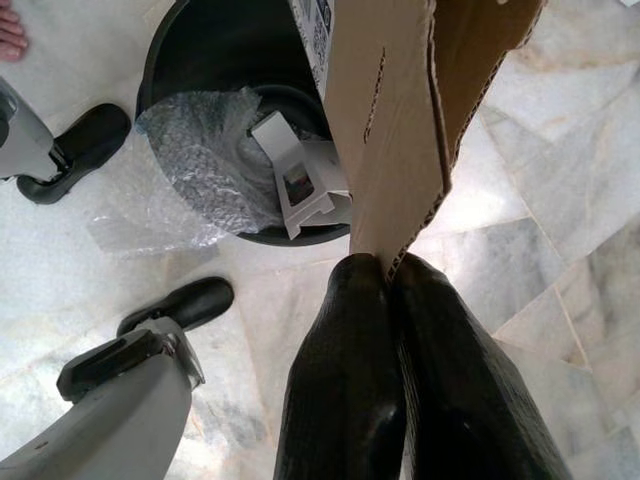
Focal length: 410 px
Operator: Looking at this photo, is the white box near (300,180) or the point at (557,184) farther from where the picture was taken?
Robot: point at (557,184)
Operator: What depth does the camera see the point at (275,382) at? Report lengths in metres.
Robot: 0.720
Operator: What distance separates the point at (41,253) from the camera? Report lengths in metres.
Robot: 0.657
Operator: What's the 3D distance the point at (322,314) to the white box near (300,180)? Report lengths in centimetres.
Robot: 45.3
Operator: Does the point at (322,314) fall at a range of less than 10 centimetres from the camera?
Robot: yes
